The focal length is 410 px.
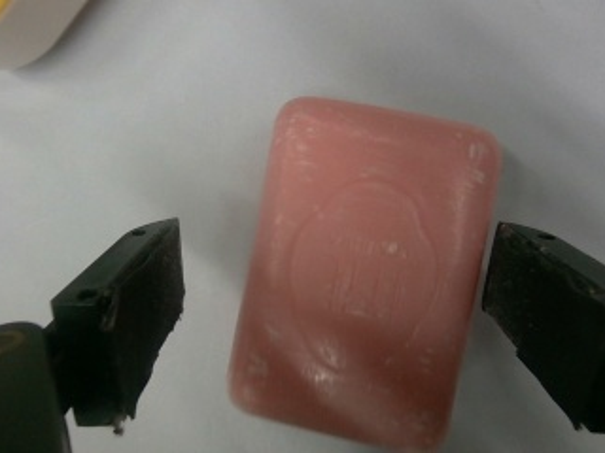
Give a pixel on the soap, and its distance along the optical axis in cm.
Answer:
(365, 284), 9.1 cm

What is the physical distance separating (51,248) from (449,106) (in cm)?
13.1

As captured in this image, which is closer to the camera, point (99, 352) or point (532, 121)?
point (99, 352)

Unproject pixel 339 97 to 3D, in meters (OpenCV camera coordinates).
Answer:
(0.011, -0.038, 0.122)

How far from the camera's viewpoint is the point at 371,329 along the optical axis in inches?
3.58

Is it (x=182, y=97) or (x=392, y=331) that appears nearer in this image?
(x=392, y=331)

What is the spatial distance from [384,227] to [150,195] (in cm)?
7.6

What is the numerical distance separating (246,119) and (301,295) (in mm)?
60

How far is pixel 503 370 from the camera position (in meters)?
0.118

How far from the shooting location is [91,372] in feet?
0.212

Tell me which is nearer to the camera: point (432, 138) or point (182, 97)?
point (432, 138)

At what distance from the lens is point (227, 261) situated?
0.410 ft

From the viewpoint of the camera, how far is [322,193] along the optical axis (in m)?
0.093

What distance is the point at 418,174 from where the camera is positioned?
9.0 centimetres

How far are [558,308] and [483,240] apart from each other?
0.022m

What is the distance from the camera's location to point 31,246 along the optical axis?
0.131 meters

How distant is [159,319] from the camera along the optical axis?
83mm

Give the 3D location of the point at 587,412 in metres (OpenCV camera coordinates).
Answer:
(0.047, 0.031, 0.068)
